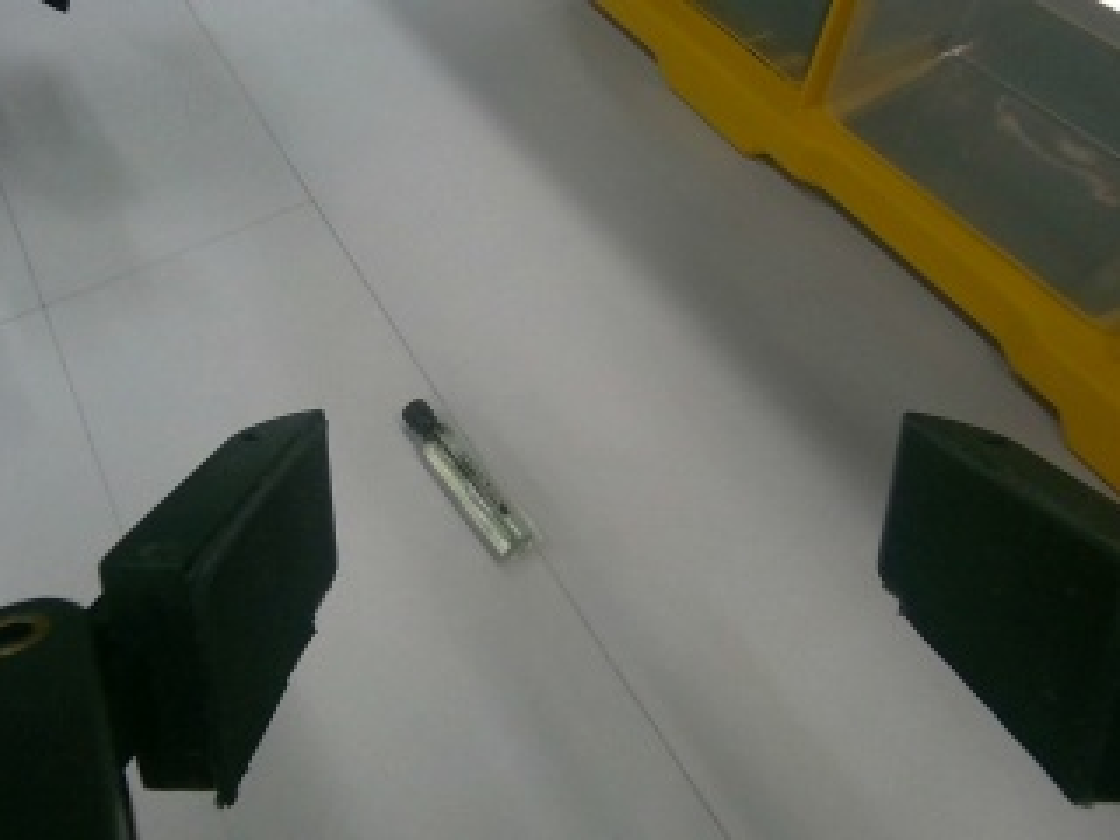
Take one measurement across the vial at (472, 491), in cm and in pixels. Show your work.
Physical size ≈ 5.1 cm
Edge pixels: (407, 404), (516, 549)
Size in pixels = √((516 − 407)² + (549 − 404)²) = 181 px
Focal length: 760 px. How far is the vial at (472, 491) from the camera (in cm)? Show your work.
Distance from the camera = focal length × physical size / size in pixels = 760 × 5.1 / 181 = 21.4 cm
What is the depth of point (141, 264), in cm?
24.9
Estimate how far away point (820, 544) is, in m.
0.20
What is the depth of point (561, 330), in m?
0.24
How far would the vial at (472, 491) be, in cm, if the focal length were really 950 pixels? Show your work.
Distance from the camera = focal length × physical size / size in pixels = 950 × 5.1 / 181 = 26.8 cm
